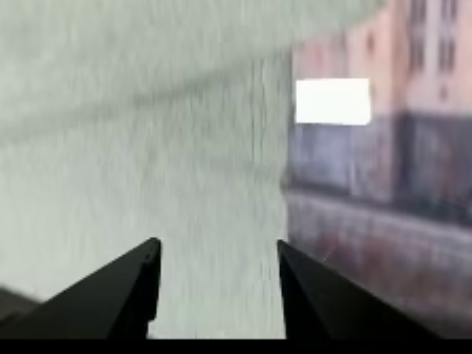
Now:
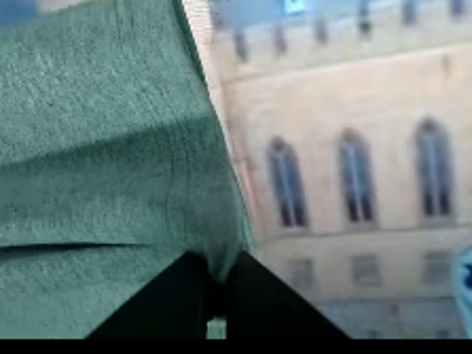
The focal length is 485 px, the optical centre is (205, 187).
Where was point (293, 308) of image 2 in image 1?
on the gripper
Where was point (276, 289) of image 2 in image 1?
on the gripper
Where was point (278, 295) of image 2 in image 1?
on the gripper
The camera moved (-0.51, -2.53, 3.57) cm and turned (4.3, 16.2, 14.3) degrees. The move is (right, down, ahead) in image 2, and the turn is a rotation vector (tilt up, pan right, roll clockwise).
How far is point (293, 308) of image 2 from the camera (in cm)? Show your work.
Match in image 1: it moves with the camera, so can't triangulate
Depth ≈ 13.5 cm
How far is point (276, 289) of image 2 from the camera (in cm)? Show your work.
Match in image 1: it moves with the camera, so can't triangulate
Depth ≈ 15.0 cm
